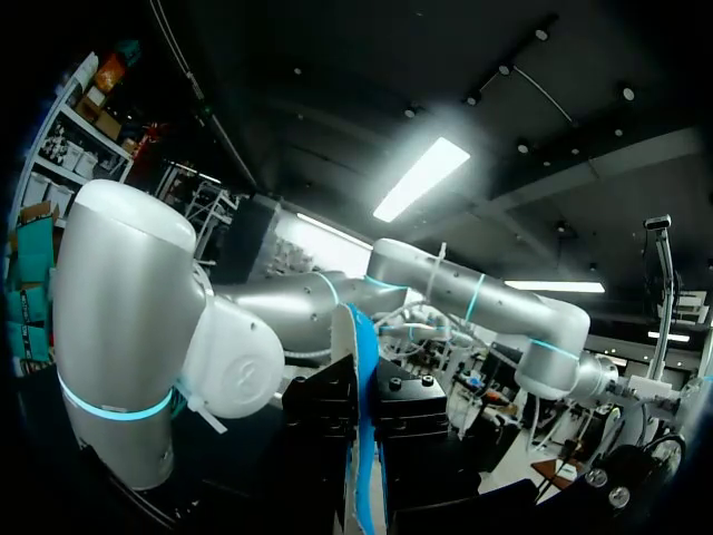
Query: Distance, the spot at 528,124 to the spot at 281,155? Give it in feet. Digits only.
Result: 11.4
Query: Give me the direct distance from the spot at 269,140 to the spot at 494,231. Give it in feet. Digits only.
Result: 12.0
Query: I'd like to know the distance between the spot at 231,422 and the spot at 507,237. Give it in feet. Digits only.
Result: 12.2
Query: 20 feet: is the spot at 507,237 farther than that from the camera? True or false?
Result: False
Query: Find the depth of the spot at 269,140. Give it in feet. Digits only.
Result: 9.9
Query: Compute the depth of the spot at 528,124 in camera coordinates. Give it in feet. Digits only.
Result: 4.3
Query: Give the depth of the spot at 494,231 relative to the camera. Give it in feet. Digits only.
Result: 10.0
